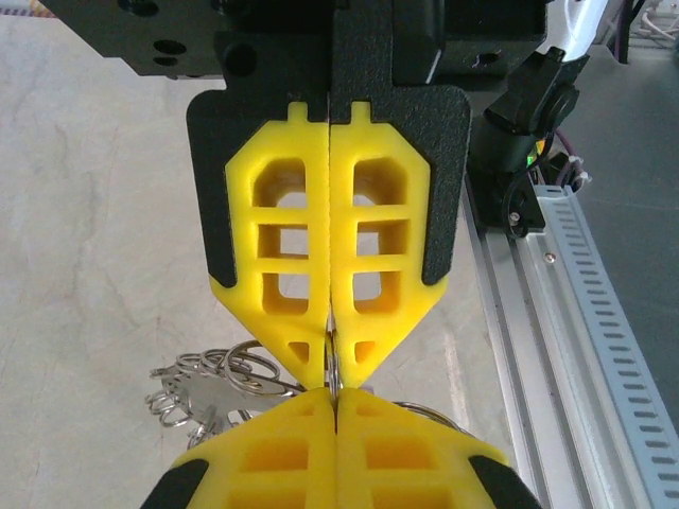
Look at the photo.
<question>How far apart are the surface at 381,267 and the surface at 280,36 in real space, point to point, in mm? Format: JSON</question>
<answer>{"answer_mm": 48}</answer>
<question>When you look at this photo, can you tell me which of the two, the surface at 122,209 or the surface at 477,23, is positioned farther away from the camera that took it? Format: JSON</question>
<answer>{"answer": "surface at 122,209"}</answer>
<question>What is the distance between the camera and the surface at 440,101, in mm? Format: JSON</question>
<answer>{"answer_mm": 75}</answer>
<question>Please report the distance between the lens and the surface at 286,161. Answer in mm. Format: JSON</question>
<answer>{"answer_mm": 80}</answer>
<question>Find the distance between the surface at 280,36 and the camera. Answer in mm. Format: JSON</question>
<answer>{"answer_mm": 74}</answer>
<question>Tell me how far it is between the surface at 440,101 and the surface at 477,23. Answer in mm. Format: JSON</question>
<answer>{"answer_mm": 24}</answer>
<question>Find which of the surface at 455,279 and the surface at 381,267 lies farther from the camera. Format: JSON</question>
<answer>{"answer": "surface at 455,279"}</answer>
